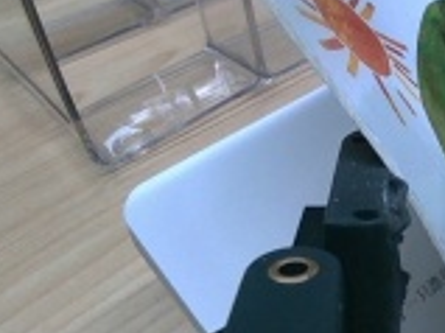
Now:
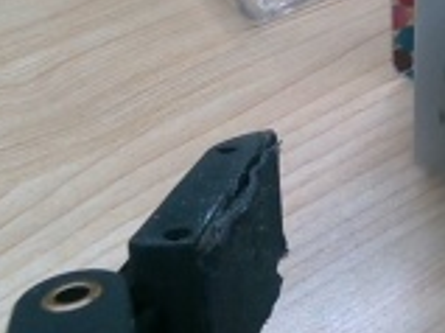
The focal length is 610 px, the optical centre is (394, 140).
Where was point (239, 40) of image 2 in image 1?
[97, 186]
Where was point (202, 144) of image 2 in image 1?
[59, 294]
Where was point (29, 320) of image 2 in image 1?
on the gripper
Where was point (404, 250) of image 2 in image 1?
out of view
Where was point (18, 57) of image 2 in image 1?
out of view
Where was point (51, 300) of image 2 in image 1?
on the gripper
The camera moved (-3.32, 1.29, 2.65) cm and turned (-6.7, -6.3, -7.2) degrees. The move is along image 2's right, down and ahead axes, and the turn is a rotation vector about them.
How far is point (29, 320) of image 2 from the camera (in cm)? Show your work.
Match in image 1: it moves with the camera, so can't triangulate
Estimated depth: about 5.9 cm
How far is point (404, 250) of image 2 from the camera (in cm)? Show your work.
Match in image 1: out of view, so can't triangulate
Estimated depth: about 15.8 cm
